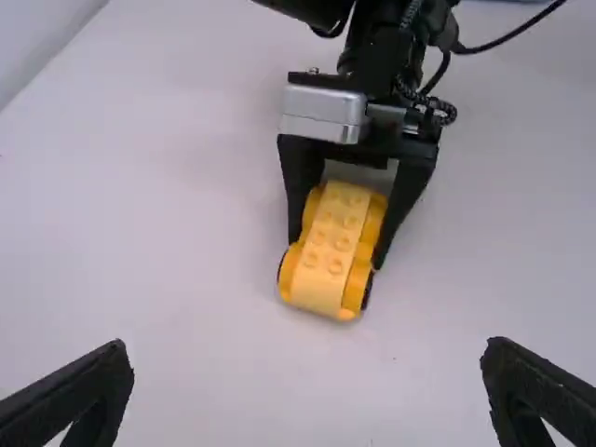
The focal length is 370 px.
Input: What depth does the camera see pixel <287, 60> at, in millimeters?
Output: ~382 mm
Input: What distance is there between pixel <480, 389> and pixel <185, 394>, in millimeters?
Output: ~181 mm
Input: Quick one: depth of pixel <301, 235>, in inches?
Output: ~10.0 in
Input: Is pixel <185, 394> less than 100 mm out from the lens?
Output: no
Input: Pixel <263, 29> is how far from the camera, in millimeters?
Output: ~411 mm
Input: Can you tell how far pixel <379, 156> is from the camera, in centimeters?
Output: ~26.1 cm
